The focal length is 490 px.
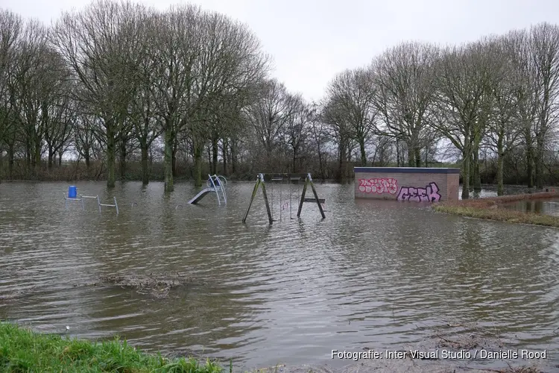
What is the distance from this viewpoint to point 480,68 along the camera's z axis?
2916 centimetres

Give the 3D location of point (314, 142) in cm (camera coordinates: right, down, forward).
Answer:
(442, -565, 6200)

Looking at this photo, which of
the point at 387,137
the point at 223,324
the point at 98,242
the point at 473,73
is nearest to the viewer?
the point at 223,324

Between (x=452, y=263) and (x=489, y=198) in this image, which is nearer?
(x=452, y=263)

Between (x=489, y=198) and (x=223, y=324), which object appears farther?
(x=489, y=198)

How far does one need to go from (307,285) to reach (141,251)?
15.4 feet

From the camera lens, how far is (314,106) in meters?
63.6

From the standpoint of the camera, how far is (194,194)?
107 feet

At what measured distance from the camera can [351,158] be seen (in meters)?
64.8

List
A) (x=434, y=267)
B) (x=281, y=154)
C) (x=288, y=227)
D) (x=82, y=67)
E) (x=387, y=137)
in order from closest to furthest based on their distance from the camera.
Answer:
(x=434, y=267) < (x=288, y=227) < (x=82, y=67) < (x=387, y=137) < (x=281, y=154)

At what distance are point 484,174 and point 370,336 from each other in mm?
49513

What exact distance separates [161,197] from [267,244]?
58.9 feet

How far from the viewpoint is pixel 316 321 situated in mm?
6312

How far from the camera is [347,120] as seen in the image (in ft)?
163

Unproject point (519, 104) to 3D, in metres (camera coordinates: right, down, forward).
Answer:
(15.43, -5.25, 31.31)

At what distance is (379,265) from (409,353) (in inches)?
190

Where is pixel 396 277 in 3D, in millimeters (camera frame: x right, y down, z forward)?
(2138, 1650, 8859)

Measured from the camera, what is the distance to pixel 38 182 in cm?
4591

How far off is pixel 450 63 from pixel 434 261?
920 inches

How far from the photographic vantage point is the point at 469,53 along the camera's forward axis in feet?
102

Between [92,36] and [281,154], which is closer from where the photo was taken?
[92,36]

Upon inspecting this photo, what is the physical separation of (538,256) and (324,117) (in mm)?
44688

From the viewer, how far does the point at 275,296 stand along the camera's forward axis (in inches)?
294
